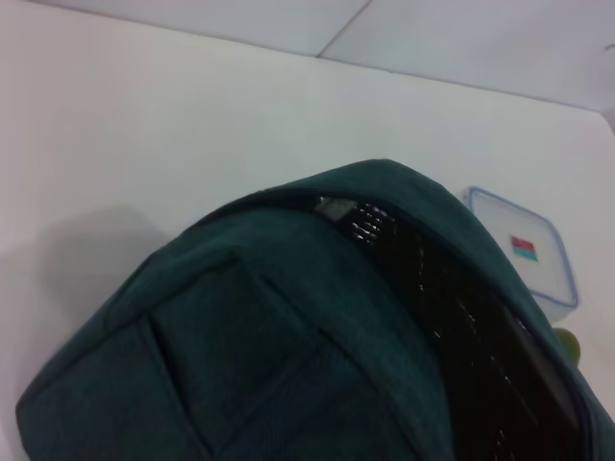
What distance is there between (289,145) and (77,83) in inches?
6.41

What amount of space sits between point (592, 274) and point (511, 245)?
0.147 metres

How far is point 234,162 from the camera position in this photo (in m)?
0.419

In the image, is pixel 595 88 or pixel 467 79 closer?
pixel 467 79

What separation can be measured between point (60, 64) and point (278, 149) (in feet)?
0.532

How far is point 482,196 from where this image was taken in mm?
609

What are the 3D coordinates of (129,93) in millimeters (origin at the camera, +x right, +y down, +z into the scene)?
(-114, -92, 389)

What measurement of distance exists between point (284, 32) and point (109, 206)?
226mm

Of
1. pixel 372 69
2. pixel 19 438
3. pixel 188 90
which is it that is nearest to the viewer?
pixel 19 438

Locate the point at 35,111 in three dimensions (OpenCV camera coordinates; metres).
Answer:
(-0.154, -0.070, 0.342)

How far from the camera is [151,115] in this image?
0.393 meters

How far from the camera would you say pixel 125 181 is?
14.13 inches

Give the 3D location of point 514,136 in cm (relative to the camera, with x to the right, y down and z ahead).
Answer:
(25.6, -11.7, 71.1)

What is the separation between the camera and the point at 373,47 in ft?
1.788

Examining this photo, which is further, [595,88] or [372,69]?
[595,88]

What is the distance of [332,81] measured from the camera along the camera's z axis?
1.752ft

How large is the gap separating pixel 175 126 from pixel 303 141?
114mm

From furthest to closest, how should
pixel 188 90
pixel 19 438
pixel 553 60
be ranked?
pixel 553 60 → pixel 188 90 → pixel 19 438

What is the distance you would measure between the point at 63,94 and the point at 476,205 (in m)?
0.399

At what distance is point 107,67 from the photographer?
1.271 feet

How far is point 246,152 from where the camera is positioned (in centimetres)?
43.1

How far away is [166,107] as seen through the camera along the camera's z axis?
1.323 ft
